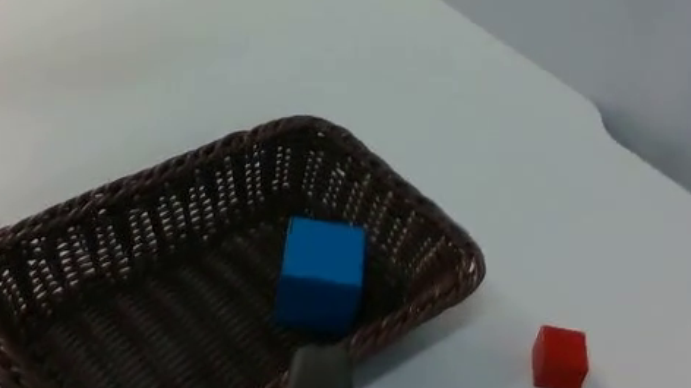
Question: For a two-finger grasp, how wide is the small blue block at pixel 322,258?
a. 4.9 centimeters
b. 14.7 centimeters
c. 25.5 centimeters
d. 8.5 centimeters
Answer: a

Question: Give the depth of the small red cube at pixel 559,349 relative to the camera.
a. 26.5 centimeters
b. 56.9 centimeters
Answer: b

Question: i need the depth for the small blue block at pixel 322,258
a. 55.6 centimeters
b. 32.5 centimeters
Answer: a

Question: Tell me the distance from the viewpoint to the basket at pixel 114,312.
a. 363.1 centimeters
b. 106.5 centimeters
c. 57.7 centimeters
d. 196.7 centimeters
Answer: c

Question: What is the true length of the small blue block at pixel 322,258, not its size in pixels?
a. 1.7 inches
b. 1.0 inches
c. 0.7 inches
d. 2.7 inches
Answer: d

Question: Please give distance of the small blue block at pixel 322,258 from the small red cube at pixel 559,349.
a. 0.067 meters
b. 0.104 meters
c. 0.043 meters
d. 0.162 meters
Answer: d

